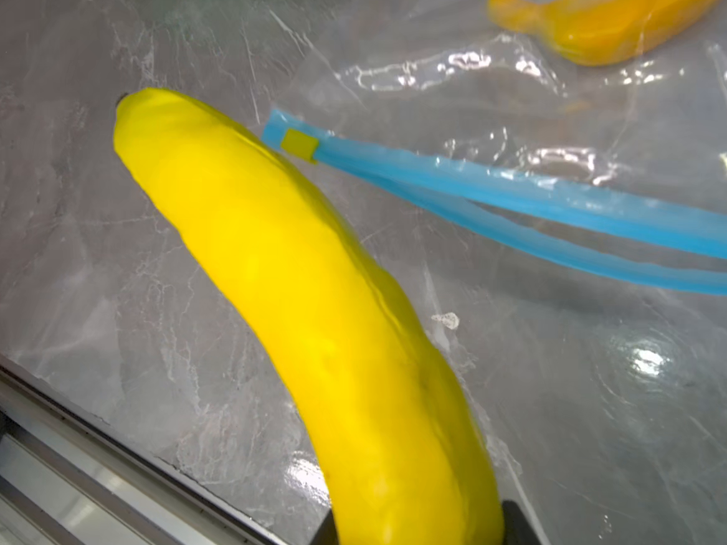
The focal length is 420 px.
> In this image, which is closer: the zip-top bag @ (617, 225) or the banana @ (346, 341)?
Going with the banana.
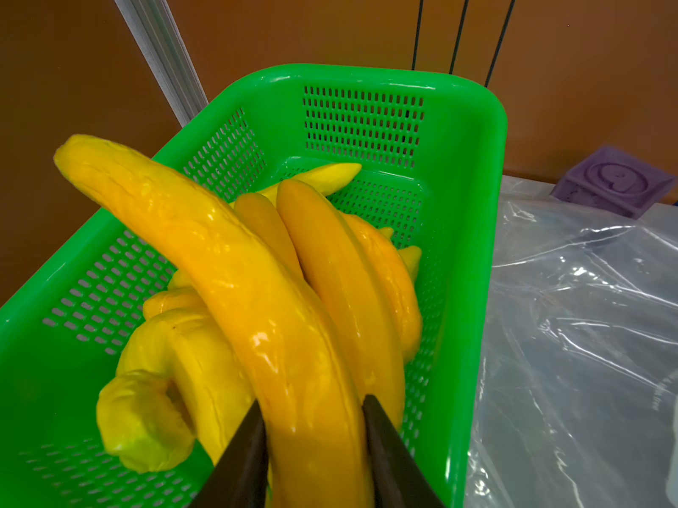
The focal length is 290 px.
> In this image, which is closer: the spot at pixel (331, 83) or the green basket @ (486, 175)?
Going with the green basket @ (486, 175).
